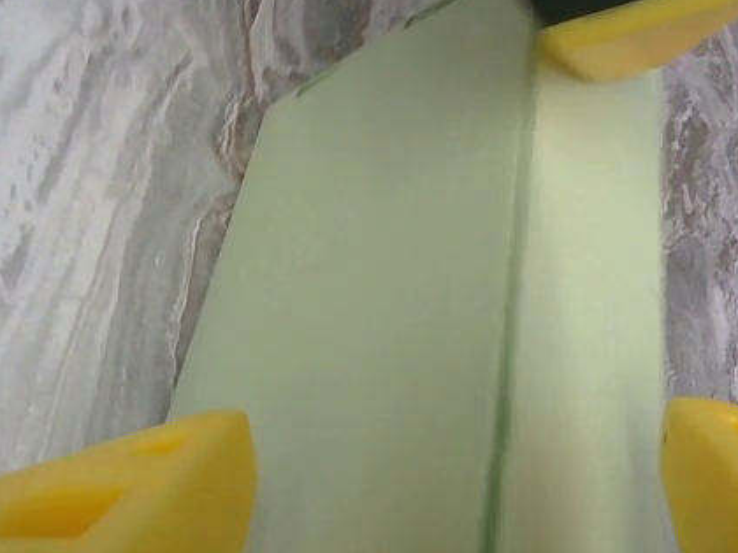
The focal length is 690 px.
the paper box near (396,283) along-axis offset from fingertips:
0.030 metres.
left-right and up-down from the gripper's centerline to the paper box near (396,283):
0.010 metres to the left / 0.005 metres up.
